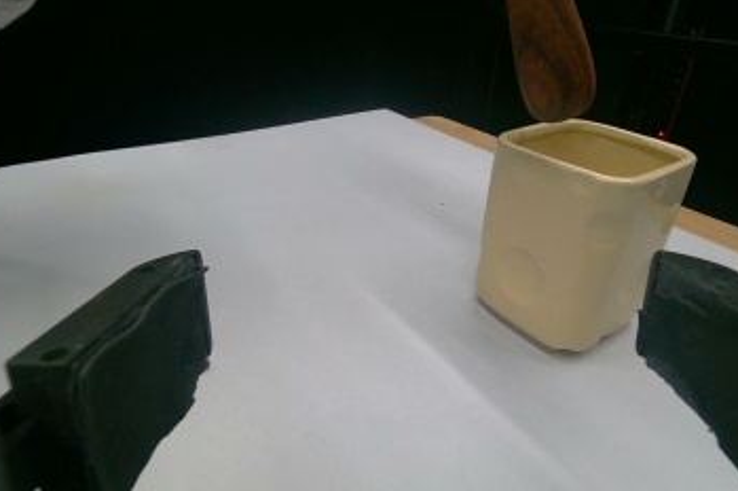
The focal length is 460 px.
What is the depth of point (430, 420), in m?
0.221
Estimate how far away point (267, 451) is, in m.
0.205
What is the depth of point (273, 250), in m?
0.351
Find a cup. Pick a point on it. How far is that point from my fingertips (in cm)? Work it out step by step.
Where the fingertips would meet: at (420, 263), depth: about 11.2 cm
Cup: at (588, 178), depth: about 20.7 cm
Ahead = object depth - fingertip depth = 20.7 - 11.2 = 9.5 cm
Right of the fingertips: about 8.4 cm
Down from the fingertips: about -3.3 cm
Total distance = sqrt(ahead^2 + right^2 + down^2) = sqrt(9.5^2 + 8.4^2 + (-3.3)^2) = 13.1 cm
